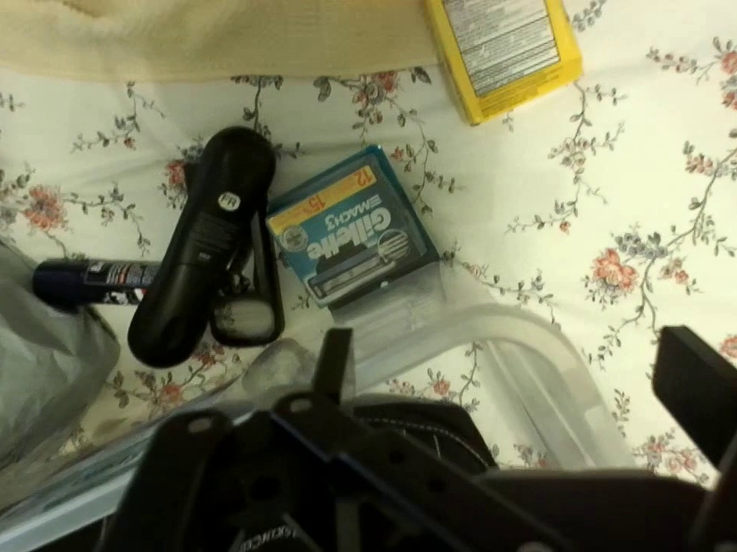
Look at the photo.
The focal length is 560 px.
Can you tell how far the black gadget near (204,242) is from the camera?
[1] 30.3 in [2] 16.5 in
2
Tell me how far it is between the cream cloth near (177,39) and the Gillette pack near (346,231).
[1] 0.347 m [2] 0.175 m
2
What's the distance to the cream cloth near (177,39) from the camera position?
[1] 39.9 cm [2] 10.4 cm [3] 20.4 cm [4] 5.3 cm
1
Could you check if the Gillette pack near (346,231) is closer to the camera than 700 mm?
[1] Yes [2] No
1
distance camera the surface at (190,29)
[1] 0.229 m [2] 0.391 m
2
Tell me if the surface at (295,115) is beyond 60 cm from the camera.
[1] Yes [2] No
2
